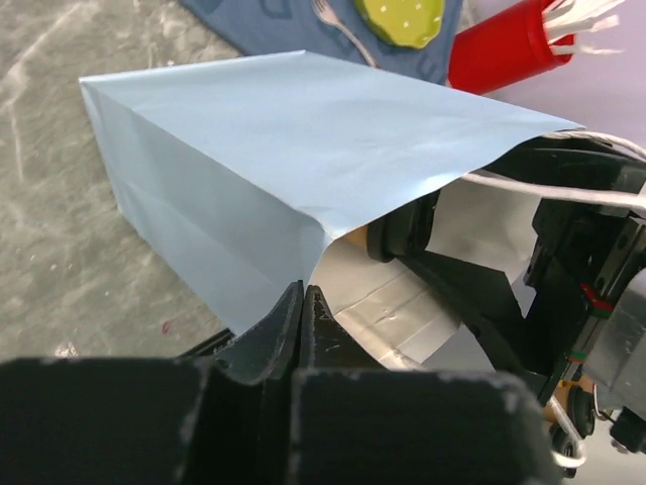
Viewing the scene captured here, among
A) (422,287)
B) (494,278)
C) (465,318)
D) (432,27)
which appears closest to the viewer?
(465,318)

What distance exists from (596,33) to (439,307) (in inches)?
25.35

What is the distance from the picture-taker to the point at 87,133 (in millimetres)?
326

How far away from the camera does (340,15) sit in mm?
493

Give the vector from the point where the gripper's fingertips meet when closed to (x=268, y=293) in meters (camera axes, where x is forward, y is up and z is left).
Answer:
(0.030, -0.004, 0.018)

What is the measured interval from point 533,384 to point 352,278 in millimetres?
120

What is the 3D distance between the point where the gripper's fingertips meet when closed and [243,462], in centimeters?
9.7

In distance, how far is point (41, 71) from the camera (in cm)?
30.9

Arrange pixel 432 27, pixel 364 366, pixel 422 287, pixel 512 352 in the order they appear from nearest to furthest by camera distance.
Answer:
pixel 364 366 → pixel 512 352 → pixel 422 287 → pixel 432 27

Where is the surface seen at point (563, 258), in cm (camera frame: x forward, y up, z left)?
(19.8, -0.7, -12.3)

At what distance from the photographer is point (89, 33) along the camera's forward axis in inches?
12.96

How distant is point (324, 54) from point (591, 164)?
1.258 ft

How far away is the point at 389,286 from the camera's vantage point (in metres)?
0.269

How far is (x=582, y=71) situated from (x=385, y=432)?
827mm

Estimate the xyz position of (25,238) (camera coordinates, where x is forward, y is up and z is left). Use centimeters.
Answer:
(30.0, 0.5, 22.7)

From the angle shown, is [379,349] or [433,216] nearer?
[379,349]

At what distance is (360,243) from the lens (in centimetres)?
26.3

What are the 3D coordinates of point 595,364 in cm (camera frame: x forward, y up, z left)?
(12.8, -3.9, -9.0)

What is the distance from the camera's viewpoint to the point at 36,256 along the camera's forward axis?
0.997 feet

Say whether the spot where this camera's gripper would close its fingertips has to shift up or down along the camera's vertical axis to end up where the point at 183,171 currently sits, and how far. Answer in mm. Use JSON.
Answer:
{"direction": "up", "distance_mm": 56}

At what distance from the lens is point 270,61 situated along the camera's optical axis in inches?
13.58

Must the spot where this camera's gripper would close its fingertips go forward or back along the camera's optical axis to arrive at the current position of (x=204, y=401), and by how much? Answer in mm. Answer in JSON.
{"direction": "back", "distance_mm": 113}

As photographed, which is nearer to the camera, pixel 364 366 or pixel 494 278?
pixel 364 366

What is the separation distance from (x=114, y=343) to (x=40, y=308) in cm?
6.2

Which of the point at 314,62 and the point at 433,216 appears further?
the point at 314,62

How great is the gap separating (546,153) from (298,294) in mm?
133

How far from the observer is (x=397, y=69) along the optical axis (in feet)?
1.816
